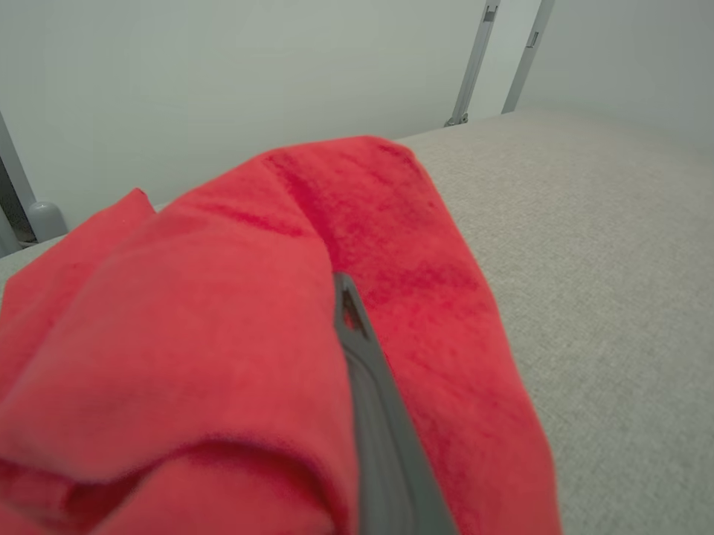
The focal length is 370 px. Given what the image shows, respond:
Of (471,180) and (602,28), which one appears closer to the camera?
(471,180)

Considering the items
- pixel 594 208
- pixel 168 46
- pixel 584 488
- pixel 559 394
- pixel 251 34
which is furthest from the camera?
pixel 251 34

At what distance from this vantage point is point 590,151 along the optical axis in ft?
1.57

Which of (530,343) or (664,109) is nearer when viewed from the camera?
(530,343)

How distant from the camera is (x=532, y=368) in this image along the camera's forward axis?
0.19m

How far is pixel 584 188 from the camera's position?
1.233 ft

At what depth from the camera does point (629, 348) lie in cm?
21.4

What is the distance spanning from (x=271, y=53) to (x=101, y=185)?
1.115ft

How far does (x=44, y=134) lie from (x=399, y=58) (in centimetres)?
68.5

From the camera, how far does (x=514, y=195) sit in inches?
13.42

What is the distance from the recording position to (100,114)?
17.97 inches

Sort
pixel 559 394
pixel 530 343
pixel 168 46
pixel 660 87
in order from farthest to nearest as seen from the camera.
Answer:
pixel 660 87
pixel 168 46
pixel 530 343
pixel 559 394

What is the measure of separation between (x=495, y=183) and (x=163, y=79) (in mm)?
467

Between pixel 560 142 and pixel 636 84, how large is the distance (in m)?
0.50

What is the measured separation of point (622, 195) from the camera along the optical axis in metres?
0.38

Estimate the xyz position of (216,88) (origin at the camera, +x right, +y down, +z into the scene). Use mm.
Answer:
(-222, -281, 548)

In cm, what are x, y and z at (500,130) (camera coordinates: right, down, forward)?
(19.7, -19.0, 51.3)

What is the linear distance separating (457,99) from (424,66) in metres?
0.22

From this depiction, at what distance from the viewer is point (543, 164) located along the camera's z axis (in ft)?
1.36

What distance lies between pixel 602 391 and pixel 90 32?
603 millimetres

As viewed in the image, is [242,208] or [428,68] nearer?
[242,208]

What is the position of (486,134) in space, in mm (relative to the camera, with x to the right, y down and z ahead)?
(168, -175, 487)

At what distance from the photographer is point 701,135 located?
2.432ft
